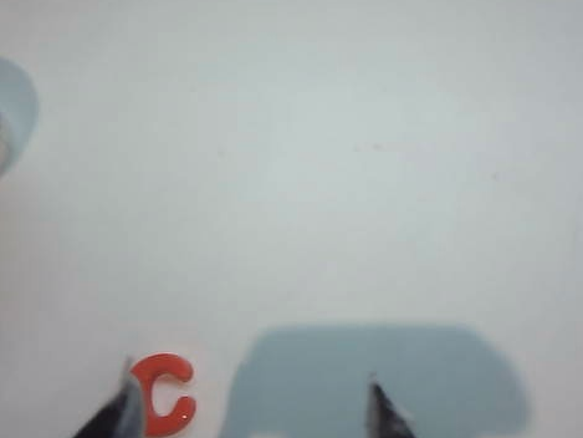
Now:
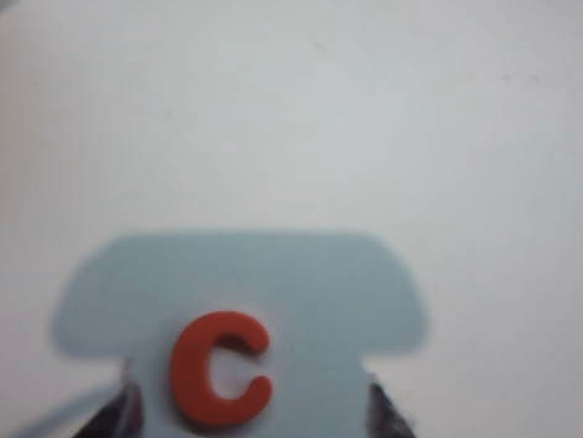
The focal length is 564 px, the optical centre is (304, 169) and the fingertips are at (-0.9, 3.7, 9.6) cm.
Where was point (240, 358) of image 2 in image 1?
[172, 386]
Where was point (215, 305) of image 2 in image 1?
[157, 351]
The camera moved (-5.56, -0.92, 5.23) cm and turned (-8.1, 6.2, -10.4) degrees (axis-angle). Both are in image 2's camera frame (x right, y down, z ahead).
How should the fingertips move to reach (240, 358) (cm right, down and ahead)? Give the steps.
Same point in image 1: (172, 386)
Lens distortion: small
With the camera's turn undone = (172, 386) rotated by (8.1, -6.2, 10.4) degrees = (83, 273)
Disparity in x = 83 − 240 = -157 px
Pixels from centre = 83 − 304 = -221 px
Depth = (focal length × move right − pixels from centre × move ahead) ÷ disparity = (564 × (-5.56) − (-221) × 5.23) ÷ (-157) = (-3135.84 − (-1155.83)) ÷ (-157) = -1980.01 ÷ (-157) = 12.6 cm
Right of the camera = (x − centre x) × depth ÷ focal length = (240 − 304) × 12.6 ÷ 564 = -1.4 cm
Down from the camera = (y − centre y) × depth ÷ focal length = (358 − 169) × 12.6 ÷ 564 = 4.2 cm
From the fingertips = (right, down, depth) − fingertips = (-1.4, 4.2, 12.6) − (-0.9, 3.7, 9.6) = (-0.5, 0.5, 3.0) cm
Would closing now pinch that exact spot? no
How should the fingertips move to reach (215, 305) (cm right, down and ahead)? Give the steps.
Same point in image 1: (157, 351)
Lens distortion: small
With the camera's turn undone = (157, 351) rotated by (8.1, -6.2, 10.4) degrees = (72, 237)
Disparity in x = 72 − 215 = -143 px
Pixels from centre = 72 − 304 = -232 px
Depth = (focal length × move right − pixels from centre × move ahead) ÷ disparity = (564 × (-5.56) − (-232) × 5.23) ÷ (-143) = (-3135.84 − (-1213.36)) ÷ (-143) = -1922.48 ÷ (-143) = 13.4 cm
Right of the camera = (x − centre x) × depth ÷ focal length = (215 − 304) × 13.4 ÷ 564 = -2.1 cm
Down from the camera = (y − centre y) × depth ÷ focal length = (305 − 169) × 13.4 ÷ 564 = 3.2 cm
From the fingertips = (right, down, depth) − fingertips = (-2.1, 3.2, 13.4) − (-0.9, 3.7, 9.6) = (-1.2, -0.5, 3.8) cm
Would closing now pinch that exact spot? no
